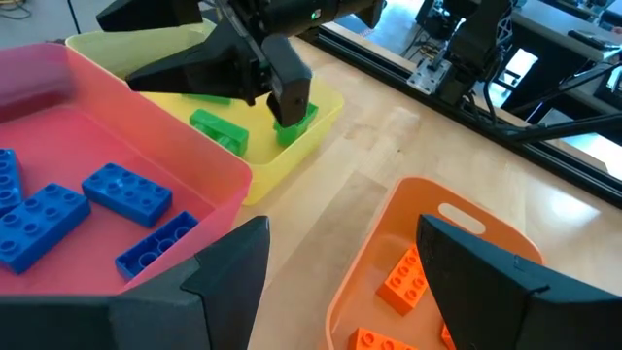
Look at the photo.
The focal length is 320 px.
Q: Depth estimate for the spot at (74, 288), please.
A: It's 8.6 inches away.
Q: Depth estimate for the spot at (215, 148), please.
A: It's 10.6 inches away.
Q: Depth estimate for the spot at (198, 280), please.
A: It's 2.5 inches away.
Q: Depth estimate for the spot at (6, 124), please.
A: It's 11.7 inches away.
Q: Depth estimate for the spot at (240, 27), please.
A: It's 8.4 inches away.
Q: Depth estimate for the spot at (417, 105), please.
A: It's 23.2 inches away.
